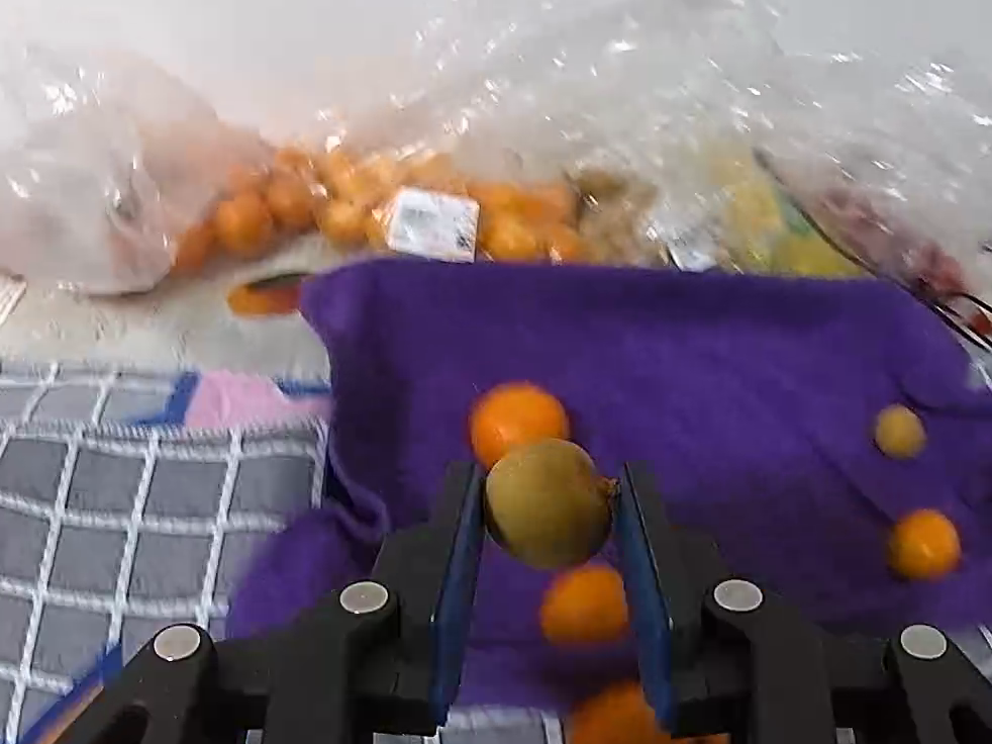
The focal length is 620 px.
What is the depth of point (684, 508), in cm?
25.9
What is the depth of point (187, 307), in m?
0.313
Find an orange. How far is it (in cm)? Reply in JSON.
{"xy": [515, 414], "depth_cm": 25.1}
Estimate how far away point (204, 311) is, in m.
0.312
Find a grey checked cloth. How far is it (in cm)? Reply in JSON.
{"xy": [32, 534], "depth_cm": 18.9}
